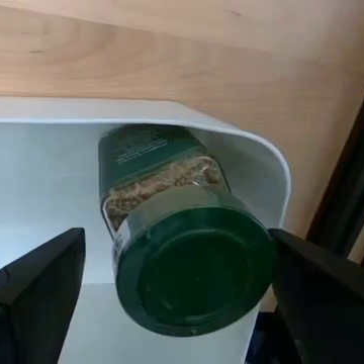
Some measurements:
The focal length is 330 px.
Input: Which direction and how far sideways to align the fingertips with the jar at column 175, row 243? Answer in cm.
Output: left 0.2
